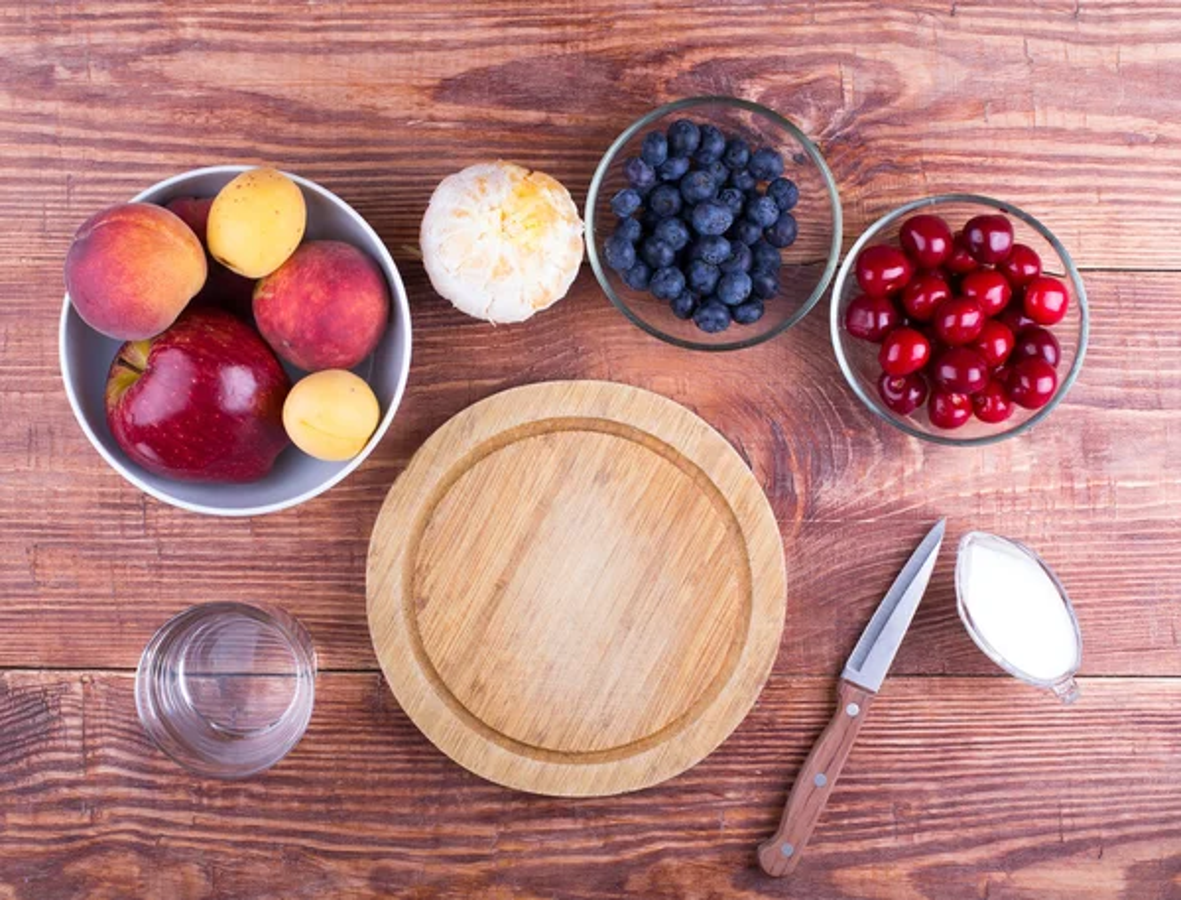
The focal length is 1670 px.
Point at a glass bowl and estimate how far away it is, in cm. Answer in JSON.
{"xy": [796, 258], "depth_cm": 81.5}
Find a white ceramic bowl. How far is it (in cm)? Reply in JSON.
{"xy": [292, 461], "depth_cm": 77.5}
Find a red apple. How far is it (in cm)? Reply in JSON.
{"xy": [199, 400], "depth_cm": 72.7}
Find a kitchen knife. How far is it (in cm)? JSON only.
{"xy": [849, 706], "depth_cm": 82.0}
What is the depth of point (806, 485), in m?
0.831
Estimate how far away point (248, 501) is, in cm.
76.8
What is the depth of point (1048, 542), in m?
0.838
